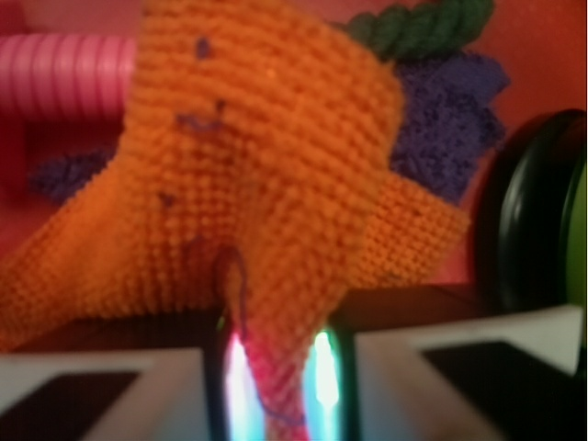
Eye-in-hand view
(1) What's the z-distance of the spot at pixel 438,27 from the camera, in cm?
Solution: 6.2 centimeters.
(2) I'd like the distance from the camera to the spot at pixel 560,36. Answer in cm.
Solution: 9.3 centimeters.
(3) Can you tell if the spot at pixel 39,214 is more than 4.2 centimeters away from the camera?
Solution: Yes.
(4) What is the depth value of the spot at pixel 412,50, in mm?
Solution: 64 millimeters.
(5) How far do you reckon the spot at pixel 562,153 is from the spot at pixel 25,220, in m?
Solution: 0.140 meters.
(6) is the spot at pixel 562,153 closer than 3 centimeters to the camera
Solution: No.
